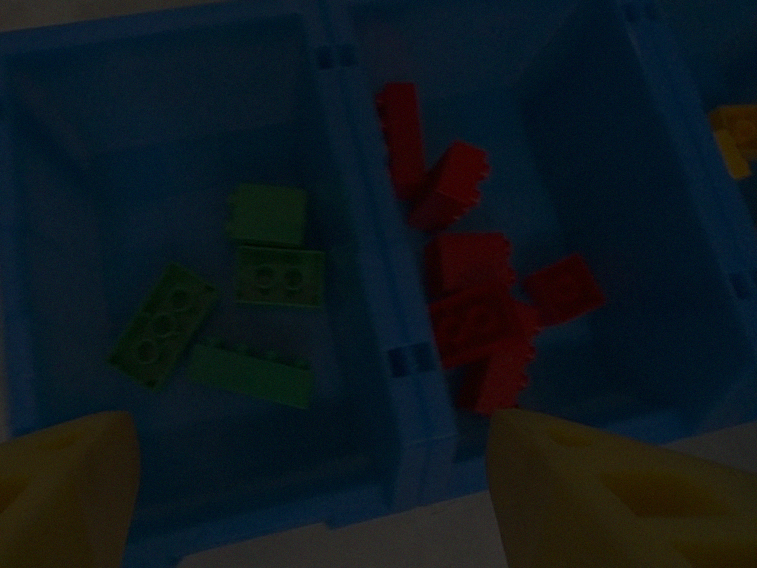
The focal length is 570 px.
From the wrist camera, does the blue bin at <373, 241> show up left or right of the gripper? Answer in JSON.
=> {"result": "right"}
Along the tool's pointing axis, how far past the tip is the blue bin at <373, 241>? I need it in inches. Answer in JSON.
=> {"result_in": 5.5}
